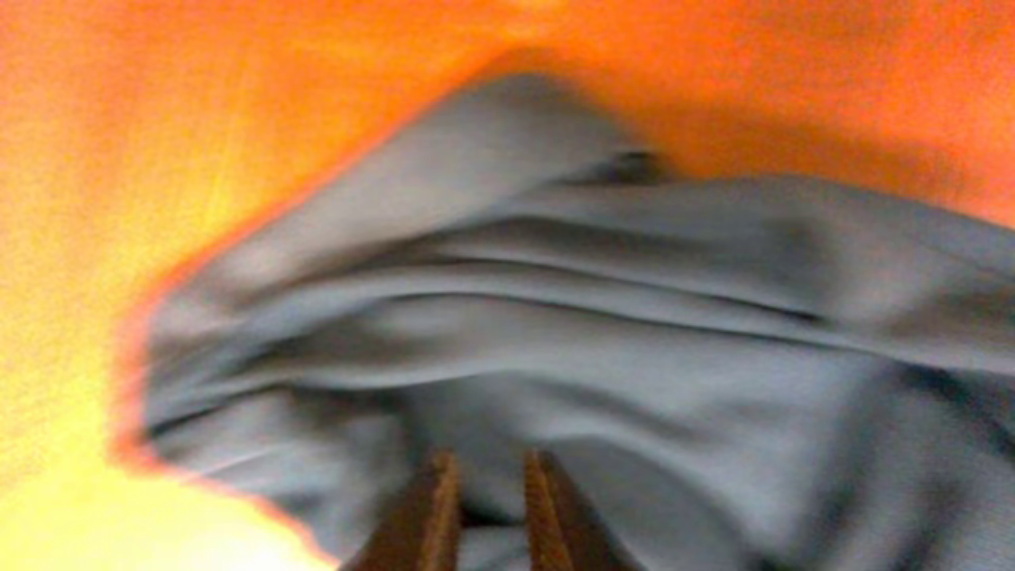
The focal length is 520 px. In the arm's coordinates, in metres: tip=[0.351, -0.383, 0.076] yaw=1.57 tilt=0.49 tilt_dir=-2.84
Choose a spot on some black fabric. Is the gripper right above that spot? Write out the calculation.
Black fabric: at (735, 338)
Spot straight below the gripper: (543, 392)
Gap right in the image ≈ 0.065 m
Gap up in the image ≈ 0.020 m
Image right, in the arm's axes = (cos(yaw), sin(yaw)) = (cos(1.57), sin(1.57)) = (0.001, 1.000)
Image up, in the arm's axes = (-sin(yaw), cos(yaw)) = (-1.000, 0.001)
Move = gap right × image right + gap up × image up = 0.065 × (0.001, 1.000) + 0.020 × (-1.000, 0.001) = (-0.020, 0.065) m
Goal = tip + move = (0.351, -0.383) + (-0.020, 0.065) = (0.331, -0.318) m
Distance to move = √((-0.020)² + 0.065²) = 0.068 m
Lined up (within 0.02 m)? 0.068 ≥ 0.02, so no
